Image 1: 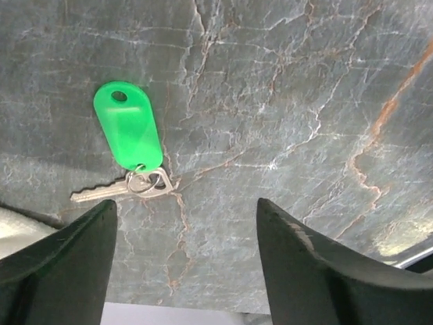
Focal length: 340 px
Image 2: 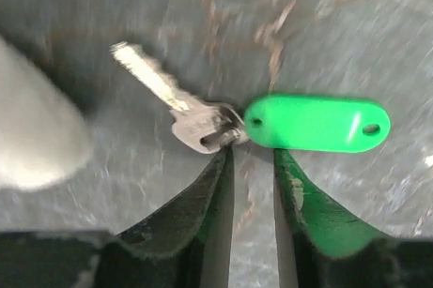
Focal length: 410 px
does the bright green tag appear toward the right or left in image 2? right
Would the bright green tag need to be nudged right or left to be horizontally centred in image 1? right
